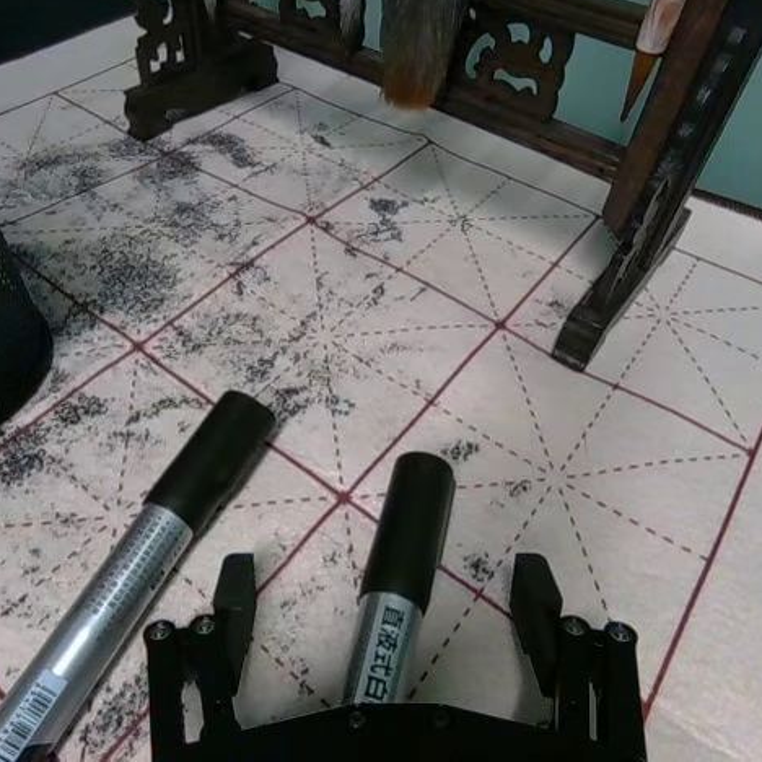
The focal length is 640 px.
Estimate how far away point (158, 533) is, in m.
0.177
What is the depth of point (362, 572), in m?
0.188
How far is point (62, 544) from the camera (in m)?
0.189
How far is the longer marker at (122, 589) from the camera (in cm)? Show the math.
True span ≈ 1.6 cm
Edge pixels: (96, 571), (147, 607)
Span in the image = √((147 - 96)² + (607 - 571)²) = 62 px
Depth = focal length · true span / span in the image = 640 · 1.6 / 62 = 16.5 cm
